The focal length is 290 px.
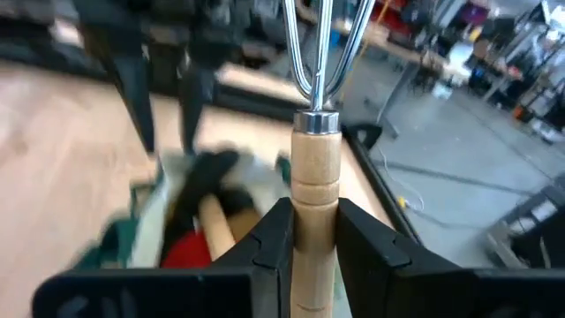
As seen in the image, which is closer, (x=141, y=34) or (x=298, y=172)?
(x=298, y=172)

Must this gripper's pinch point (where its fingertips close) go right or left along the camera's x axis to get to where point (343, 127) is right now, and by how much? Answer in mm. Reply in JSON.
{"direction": "right", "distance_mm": 111}

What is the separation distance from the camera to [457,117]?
164.43 inches

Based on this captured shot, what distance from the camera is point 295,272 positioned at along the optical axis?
0.332 feet

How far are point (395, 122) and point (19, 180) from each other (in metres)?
3.224

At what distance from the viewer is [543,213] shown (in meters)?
2.033

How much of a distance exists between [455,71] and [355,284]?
300.2 centimetres

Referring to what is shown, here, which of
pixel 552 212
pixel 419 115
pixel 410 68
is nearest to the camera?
pixel 552 212

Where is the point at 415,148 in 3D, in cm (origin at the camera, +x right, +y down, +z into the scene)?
(128.8, -12.7, 279.2)

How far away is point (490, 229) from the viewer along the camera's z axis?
212.0 cm

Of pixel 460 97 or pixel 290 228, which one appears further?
pixel 460 97

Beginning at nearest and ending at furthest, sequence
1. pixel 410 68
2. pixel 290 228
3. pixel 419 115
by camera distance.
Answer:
pixel 290 228
pixel 410 68
pixel 419 115

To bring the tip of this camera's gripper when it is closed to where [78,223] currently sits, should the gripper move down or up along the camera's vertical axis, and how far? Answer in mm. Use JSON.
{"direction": "down", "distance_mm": 38}

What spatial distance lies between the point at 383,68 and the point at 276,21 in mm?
4792

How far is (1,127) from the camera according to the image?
0.996 ft

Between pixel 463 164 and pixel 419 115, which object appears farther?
pixel 419 115

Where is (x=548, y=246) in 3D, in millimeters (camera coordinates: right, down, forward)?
(1608, 510, 1723)

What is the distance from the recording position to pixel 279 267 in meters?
0.060

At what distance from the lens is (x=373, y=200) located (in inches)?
18.62

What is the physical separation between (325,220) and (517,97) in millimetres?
5818

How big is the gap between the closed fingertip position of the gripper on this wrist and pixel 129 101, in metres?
0.126

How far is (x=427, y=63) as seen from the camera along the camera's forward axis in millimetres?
2341

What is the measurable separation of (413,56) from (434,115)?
6.030 feet

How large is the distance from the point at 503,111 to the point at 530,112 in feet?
1.292

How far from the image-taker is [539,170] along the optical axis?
3752 mm

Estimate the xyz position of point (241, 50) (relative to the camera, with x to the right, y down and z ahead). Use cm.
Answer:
(-2.8, -7.5, 19.3)

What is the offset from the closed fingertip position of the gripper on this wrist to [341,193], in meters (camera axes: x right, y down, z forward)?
(0.081, 0.031, 0.345)
